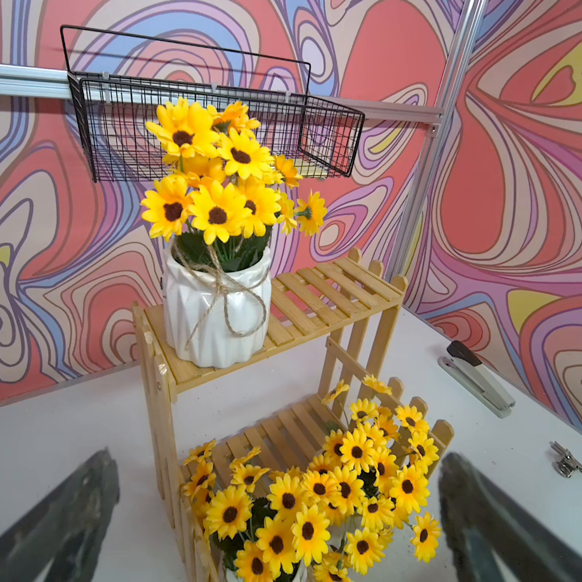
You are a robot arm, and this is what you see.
In this image, how far are the gripper's fingertips from the glazed sunflower pot at <213, 348>?
Around 0.164 m.
